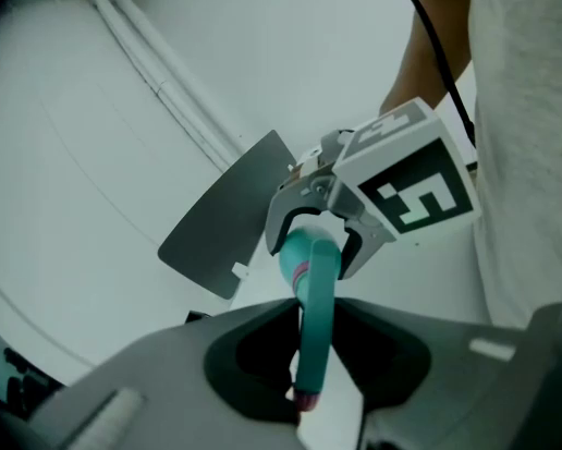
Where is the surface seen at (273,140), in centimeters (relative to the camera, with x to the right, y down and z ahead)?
(-4.5, -43.1, 78.0)

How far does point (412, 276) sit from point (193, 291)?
2.316 ft

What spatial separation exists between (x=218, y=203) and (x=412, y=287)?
52.2cm

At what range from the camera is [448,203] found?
6.2 cm

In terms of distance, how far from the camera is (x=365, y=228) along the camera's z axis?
0.139m

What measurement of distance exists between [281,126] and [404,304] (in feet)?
3.139

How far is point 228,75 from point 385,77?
80.2cm

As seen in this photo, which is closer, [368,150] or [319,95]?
[368,150]

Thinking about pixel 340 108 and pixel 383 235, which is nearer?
pixel 383 235

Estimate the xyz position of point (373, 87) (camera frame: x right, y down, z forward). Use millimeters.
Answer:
(413, -655, 550)

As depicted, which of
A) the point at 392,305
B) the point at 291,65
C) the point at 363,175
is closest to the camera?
the point at 363,175

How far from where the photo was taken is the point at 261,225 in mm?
619

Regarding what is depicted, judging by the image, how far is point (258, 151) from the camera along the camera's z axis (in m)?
0.677

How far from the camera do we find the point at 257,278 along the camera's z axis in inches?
18.65

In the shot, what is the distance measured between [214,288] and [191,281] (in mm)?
252

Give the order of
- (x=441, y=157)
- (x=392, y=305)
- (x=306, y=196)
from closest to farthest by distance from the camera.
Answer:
(x=441, y=157)
(x=306, y=196)
(x=392, y=305)

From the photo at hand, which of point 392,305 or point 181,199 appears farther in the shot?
point 181,199

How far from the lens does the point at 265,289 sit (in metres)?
0.424

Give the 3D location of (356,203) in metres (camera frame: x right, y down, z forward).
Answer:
(0.052, -0.015, 0.104)

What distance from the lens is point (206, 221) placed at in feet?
1.506

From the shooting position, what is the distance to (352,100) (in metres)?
0.632

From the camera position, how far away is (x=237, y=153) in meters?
0.942

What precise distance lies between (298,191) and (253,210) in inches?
18.62
